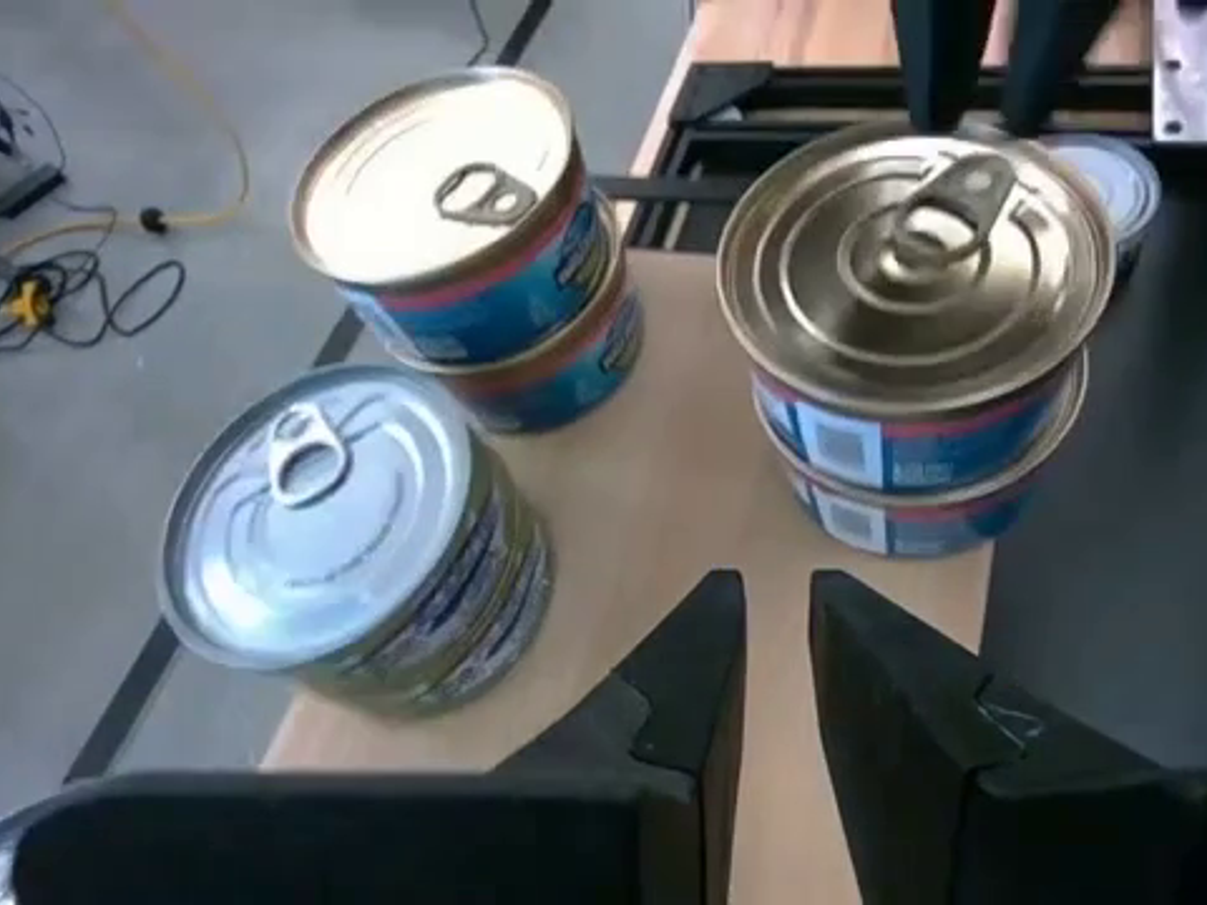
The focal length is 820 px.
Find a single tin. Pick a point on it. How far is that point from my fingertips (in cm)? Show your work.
Where the fingertips would meet: pixel (779, 602), depth: about 11.0 cm
Single tin: pixel (358, 544), depth: about 20.0 cm
Ahead = object depth - fingertip depth = 20.0 - 11.0 = 9.0 cm
Right of the fingertips: about -9.5 cm
Down from the fingertips: about 0.2 cm
Distance = sqrt(ahead^2 + right^2 + down^2) = sqrt(9.0^2 + (-9.5)^2 + 0.2^2) = 13.1 cm
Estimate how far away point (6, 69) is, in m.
2.679
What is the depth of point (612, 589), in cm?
24.6
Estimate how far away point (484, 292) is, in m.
0.219
